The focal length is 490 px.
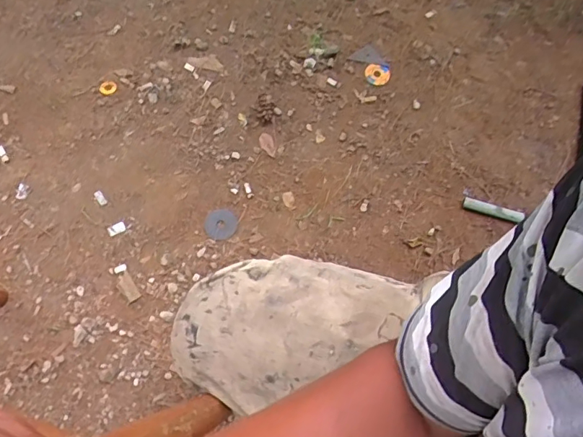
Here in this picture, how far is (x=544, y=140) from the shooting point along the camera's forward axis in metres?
1.027

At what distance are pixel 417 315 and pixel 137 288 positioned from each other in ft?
2.060

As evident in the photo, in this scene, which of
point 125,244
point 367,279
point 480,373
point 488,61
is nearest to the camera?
point 480,373

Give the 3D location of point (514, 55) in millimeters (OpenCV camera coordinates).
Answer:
(520, -379, 1135)

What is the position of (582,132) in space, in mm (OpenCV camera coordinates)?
(627, -186, 1050)

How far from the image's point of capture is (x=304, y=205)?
0.928 metres

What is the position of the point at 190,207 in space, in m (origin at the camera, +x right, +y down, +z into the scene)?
(-0.192, -0.021, 0.921)

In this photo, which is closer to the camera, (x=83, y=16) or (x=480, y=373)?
(x=480, y=373)

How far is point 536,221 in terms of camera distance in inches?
9.48

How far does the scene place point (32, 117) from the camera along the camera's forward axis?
0.961 metres

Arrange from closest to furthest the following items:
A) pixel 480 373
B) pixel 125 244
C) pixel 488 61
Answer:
pixel 480 373 < pixel 125 244 < pixel 488 61

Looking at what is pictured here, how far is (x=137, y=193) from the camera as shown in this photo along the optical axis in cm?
91.2

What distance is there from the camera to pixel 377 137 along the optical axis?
3.284ft

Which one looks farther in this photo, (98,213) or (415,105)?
(415,105)

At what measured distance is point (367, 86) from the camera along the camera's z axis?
3.430ft

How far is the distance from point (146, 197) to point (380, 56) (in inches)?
23.08

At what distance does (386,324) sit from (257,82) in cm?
66.3

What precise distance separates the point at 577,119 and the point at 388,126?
432 mm

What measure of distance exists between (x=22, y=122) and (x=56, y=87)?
0.100 m

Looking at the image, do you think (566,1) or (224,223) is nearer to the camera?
(224,223)

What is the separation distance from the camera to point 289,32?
1.051 m

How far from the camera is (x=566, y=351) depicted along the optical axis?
0.699 ft

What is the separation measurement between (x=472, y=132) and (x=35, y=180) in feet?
2.869
